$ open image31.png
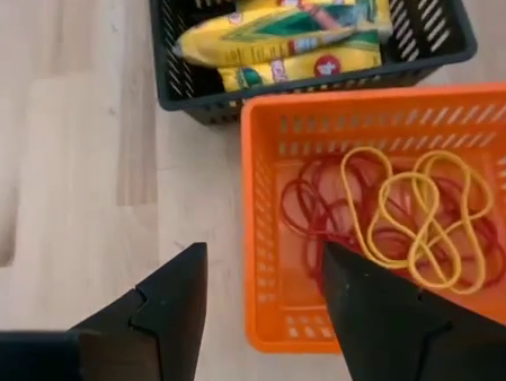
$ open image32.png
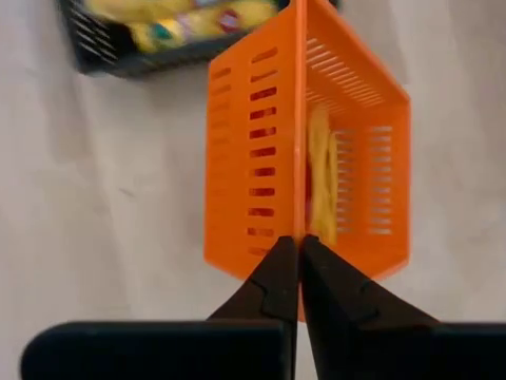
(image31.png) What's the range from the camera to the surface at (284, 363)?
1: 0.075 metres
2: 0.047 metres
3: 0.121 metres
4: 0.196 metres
4

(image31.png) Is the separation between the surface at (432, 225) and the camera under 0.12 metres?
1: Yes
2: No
2

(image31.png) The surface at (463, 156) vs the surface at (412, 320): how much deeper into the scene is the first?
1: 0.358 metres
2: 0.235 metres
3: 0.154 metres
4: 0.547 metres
3

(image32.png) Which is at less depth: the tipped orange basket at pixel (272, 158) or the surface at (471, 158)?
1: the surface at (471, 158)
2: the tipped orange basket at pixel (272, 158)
2

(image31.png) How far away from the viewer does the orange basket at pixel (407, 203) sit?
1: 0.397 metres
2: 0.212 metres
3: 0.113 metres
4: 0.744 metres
2

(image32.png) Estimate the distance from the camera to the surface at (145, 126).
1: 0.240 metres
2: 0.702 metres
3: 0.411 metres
1

